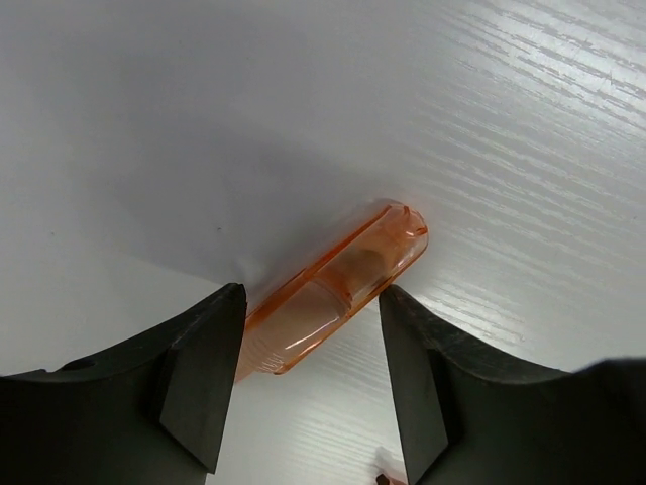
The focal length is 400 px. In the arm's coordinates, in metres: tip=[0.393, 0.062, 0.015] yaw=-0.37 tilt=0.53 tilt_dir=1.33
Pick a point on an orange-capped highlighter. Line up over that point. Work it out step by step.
Orange-capped highlighter: at (306, 310)
Going straight down, the gripper lands at: (310, 291)
Gap right in the picture ≈ -0.001 m
Gap up in the picture ≈ -0.001 m
Picture right, in the arm's axes = (cos(yaw), sin(yaw)) = (cos(-0.37), sin(-0.37)) = (0.932, -0.362)
Picture up, in the arm's axes = (-sin(yaw), cos(yaw)) = (0.362, 0.932)
Move = gap right × picture right + gap up × picture up = -0.001 × (0.932, -0.362) + (-0.001) × (0.362, 0.932) = (-0.001, -0.001) m
Target = tip + move = (0.393, 0.062) + (-0.001, -0.001) = (0.392, 0.061) m
Distance to move = √((-0.001)² + (-0.001)²) = 0.001 m
Lined up before moving (within 0.02 m)? 0.001 < 0.02, so yes
